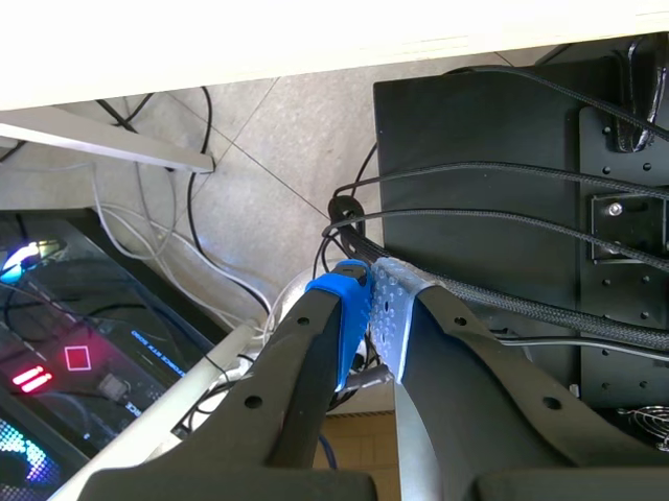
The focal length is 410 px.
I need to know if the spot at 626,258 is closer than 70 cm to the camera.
Yes.

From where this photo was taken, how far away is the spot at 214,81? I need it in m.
0.137 m or so.

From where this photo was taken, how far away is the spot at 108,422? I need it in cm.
65.6 cm.

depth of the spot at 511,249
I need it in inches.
About 13.8 in from the camera.

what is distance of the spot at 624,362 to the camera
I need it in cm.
Roughly 34.6 cm.

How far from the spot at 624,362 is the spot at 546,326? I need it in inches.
Estimated: 3.0 in.

